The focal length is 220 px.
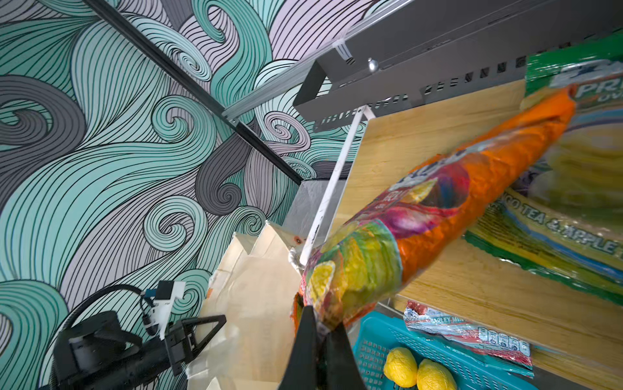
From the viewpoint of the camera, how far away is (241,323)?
1.593ft

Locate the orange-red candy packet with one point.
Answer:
(438, 209)

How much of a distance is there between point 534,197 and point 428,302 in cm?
9.0

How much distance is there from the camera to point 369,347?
40.6 centimetres

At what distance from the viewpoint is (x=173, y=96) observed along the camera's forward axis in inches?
26.69

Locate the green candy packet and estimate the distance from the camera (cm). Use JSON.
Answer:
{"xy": [573, 169], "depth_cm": 10.9}

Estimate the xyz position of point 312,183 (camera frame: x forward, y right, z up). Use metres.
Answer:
(0.909, -0.031, 0.034)

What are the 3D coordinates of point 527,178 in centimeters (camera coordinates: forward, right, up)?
(12.1, 11.5, 0.7)

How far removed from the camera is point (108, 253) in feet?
1.917

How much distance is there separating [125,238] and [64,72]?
0.401 m

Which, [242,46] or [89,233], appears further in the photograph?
[89,233]

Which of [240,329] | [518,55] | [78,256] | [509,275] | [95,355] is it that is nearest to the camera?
[509,275]

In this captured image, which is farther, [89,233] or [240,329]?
[89,233]

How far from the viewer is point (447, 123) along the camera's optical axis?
222 millimetres

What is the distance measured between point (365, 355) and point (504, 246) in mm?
364

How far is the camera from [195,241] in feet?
2.403

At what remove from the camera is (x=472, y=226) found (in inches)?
5.75

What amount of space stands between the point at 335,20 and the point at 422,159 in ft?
1.008

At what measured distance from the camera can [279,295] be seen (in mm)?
552
